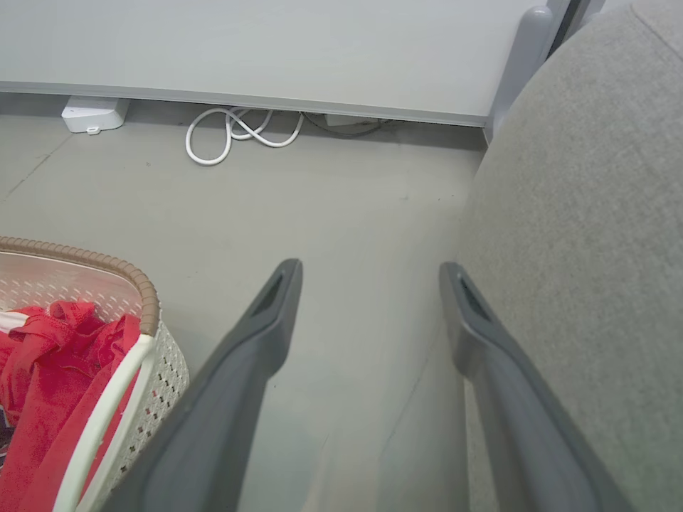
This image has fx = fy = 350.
Tell me how far into the scene point (365,178) sits, measured from the camera. Answer in mm. 579
Looking at this photo, what's the depth of point (295,274) in mm? 100
In this picture, how far from the camera is point (67,440) in mm? 243
depth of point (34,158) relative to point (440,411), how much more
Answer in mm. 254
Give me the range from the camera to point (313,190). Answer in mm. 562
Find the real distance, not the image one, between point (295,274) and point (34,158). Answer in mm. 742
Range to point (449,27) in mm? 456
How far is point (365,178) from point (440,411) in mm? 373
